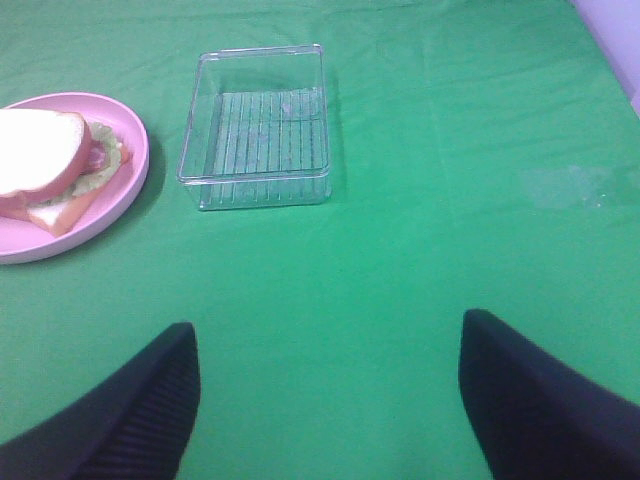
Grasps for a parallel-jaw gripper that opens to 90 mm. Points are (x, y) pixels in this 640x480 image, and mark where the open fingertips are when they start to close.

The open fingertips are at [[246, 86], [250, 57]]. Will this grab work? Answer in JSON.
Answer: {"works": true}

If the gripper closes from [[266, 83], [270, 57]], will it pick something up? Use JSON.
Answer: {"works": true}

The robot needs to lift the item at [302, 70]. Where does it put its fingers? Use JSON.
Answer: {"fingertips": [[176, 126], [223, 129]]}

